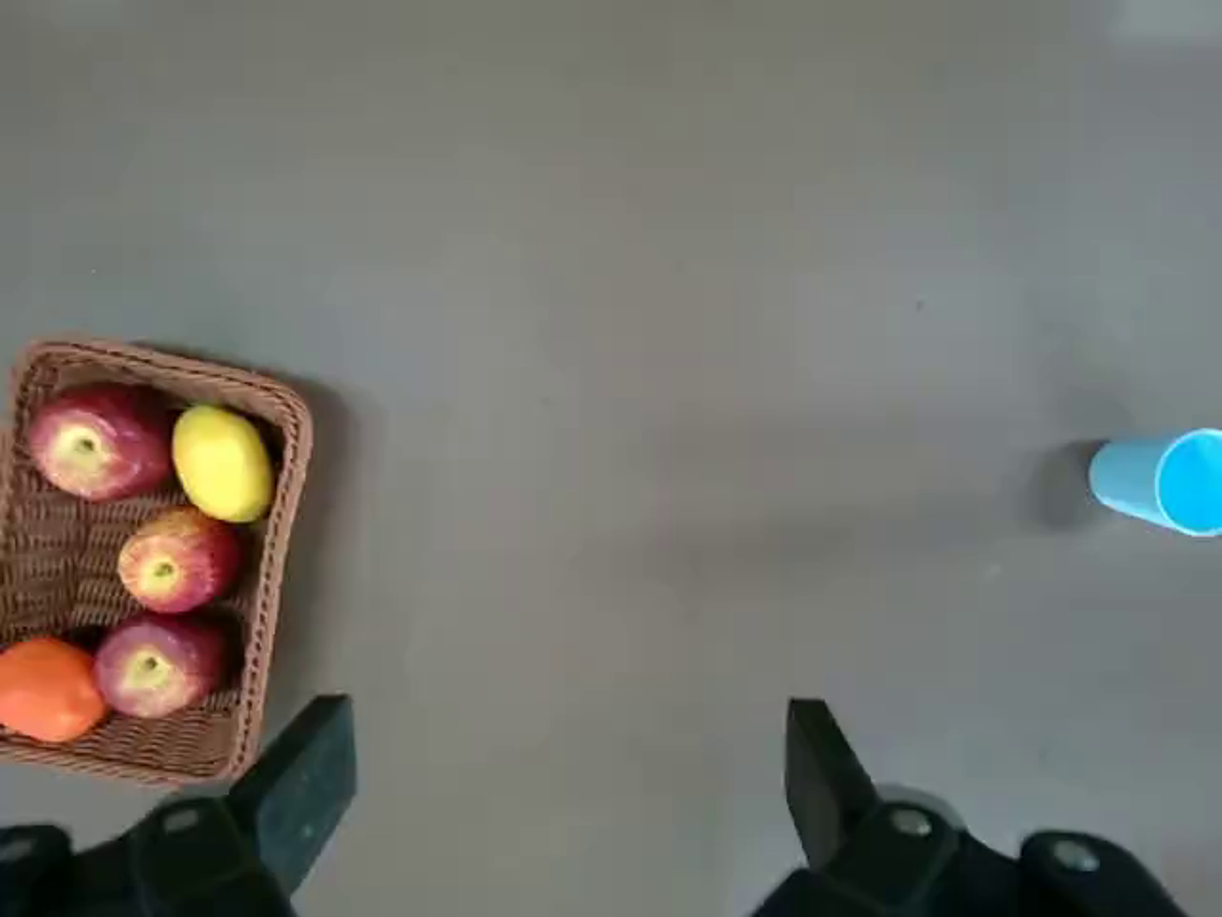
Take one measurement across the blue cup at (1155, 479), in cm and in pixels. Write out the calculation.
True span: about 6.2 cm
Edges: (1155, 438), (1155, 522)
Span in pixels = 522 - 438 = 84 px
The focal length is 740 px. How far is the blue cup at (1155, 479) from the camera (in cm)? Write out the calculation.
Distance from the camera = focal length * true span / span in pixels = 740 * 6.2 / 84 = 54.6 cm
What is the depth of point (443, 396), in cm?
56.4
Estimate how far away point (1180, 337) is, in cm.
60.2
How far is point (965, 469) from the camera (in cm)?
60.0
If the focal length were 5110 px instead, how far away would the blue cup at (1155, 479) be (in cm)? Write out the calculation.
Distance from the camera = focal length * true span / span in pixels = 5110 * 6.2 / 84 = 377.2 cm
